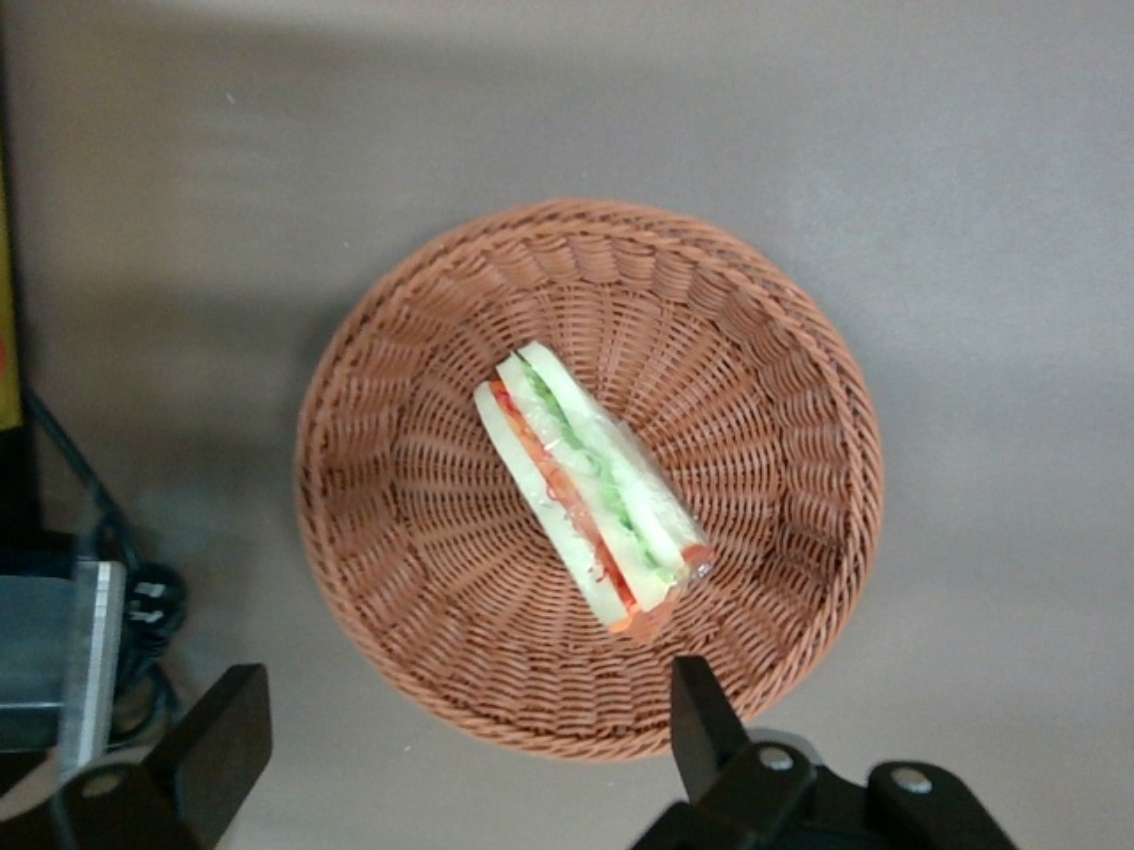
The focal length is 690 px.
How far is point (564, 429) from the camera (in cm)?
31.5
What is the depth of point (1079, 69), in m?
0.33
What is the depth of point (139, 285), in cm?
38.7
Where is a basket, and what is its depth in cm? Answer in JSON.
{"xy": [374, 533], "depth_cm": 38.3}
